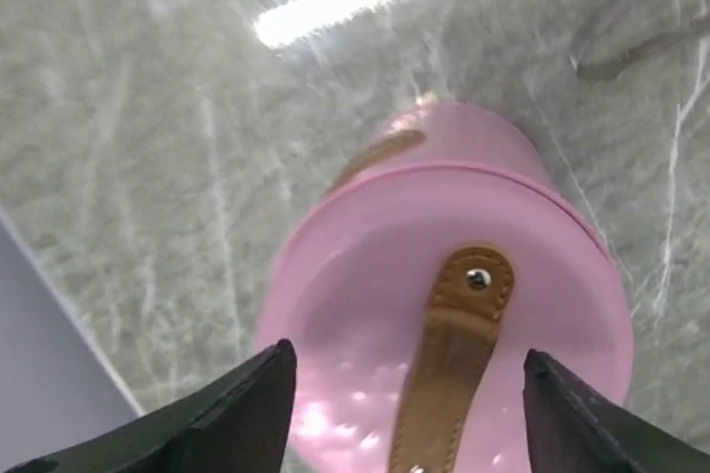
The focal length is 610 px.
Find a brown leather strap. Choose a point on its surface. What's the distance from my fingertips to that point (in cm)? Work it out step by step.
Where the fingertips would meet: pixel (408, 361), depth ≈ 14.9 cm
Brown leather strap: pixel (474, 285), depth ≈ 15.2 cm
Forward = object depth − fingertip depth = 15.2 − 14.9 = 0.3 cm
Right of the fingertips ≈ 1.6 cm
Down from the fingertips ≈ -1.8 cm
Total distance = √(forward² + right² + down²) = √(0.3² + 1.6² + (-1.8)²) = 2.4 cm
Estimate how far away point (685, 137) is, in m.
0.298
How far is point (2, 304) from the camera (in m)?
0.338
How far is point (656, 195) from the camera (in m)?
0.310
